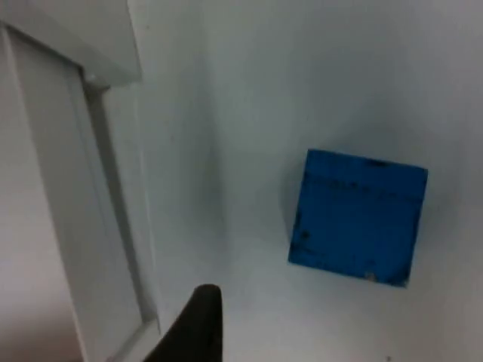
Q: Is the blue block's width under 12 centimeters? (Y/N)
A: Y
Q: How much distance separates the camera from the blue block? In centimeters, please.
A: The blue block sits about 19.5 centimeters away.
